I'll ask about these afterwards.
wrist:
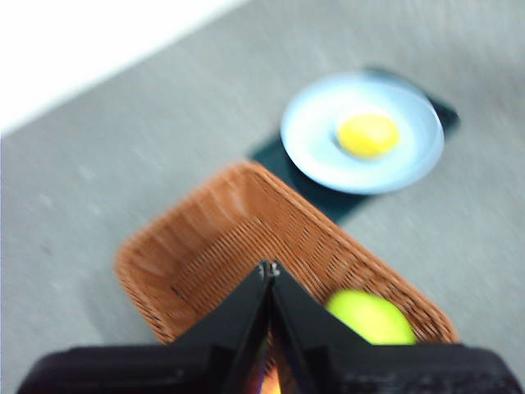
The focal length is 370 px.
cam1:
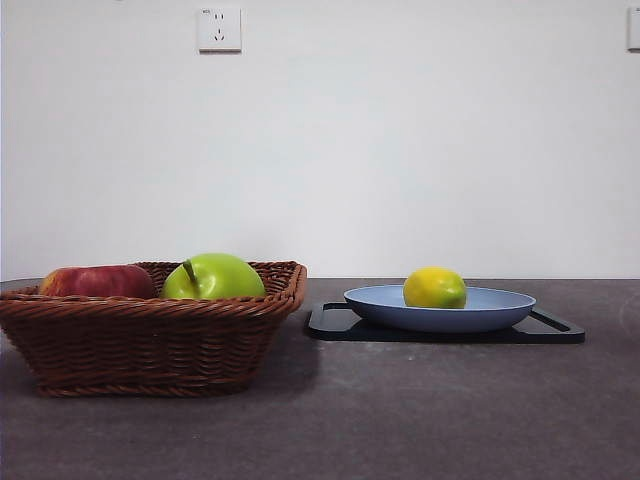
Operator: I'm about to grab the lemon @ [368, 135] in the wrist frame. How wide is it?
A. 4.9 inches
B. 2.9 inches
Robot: B
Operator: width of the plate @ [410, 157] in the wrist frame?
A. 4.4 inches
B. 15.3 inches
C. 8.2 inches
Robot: C
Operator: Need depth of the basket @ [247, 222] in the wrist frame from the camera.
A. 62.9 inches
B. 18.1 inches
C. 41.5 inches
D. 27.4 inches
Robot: B
